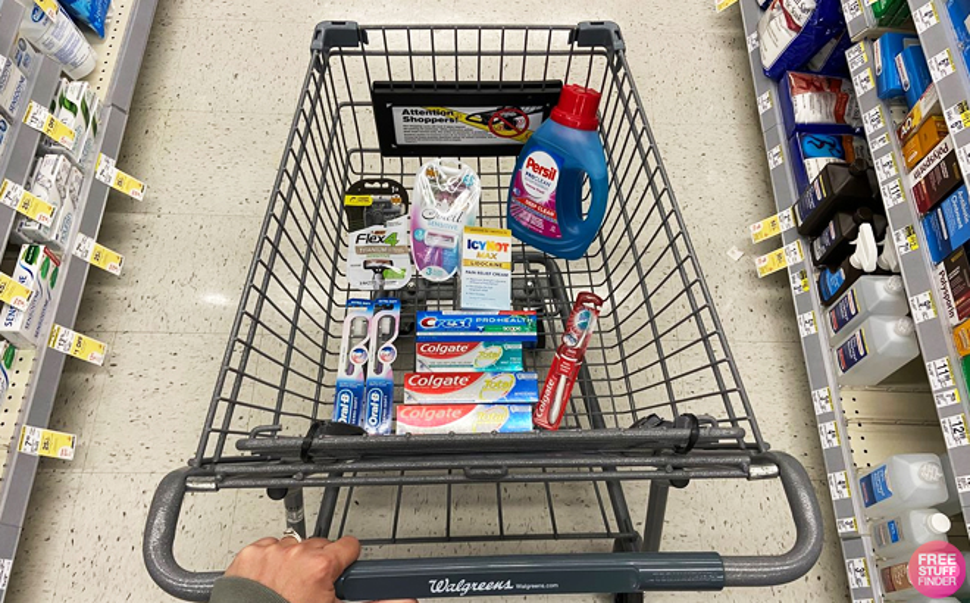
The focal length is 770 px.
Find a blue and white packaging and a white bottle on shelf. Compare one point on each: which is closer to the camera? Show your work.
Blue and white packaging: at (381, 366), depth ≈ 99.4 cm
White bottle on shelf: at (906, 486), depth ≈ 125.0 cm
Comparison: 99.4 < 125.0
Answer: blue and white packaging
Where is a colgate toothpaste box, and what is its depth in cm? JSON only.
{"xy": [463, 419], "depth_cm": 92.8}
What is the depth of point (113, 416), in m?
1.503
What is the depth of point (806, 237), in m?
1.604
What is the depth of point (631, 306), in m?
1.587
